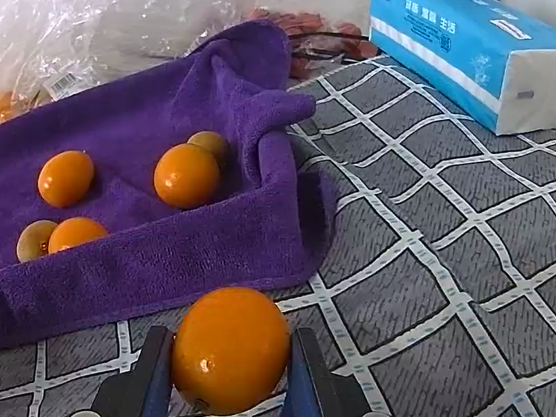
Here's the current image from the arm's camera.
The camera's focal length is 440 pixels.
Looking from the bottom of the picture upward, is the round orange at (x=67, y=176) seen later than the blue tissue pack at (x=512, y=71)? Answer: no
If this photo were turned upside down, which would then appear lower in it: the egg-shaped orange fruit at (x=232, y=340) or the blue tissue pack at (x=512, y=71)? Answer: the blue tissue pack
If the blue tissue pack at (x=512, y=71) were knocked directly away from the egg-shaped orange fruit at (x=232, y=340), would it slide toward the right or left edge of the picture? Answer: right
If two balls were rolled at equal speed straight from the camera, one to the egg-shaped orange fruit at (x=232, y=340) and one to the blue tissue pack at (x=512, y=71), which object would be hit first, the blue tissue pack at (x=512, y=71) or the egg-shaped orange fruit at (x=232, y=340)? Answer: the egg-shaped orange fruit
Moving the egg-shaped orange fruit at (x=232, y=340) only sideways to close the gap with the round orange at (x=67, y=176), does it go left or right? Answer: left
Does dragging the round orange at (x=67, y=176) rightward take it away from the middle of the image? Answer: no
